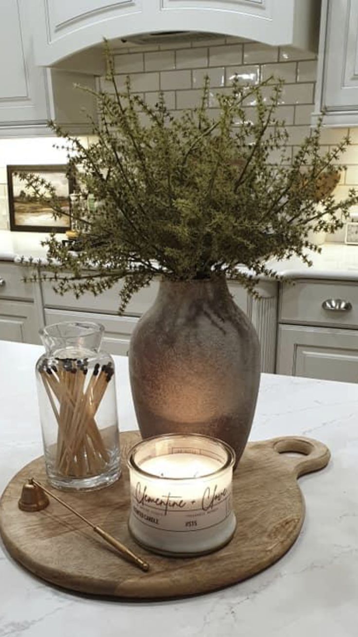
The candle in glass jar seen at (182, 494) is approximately 8.6 cm in width.
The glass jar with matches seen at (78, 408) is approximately 7.3 cm in width.
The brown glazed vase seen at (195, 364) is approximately 14.7 cm in width.
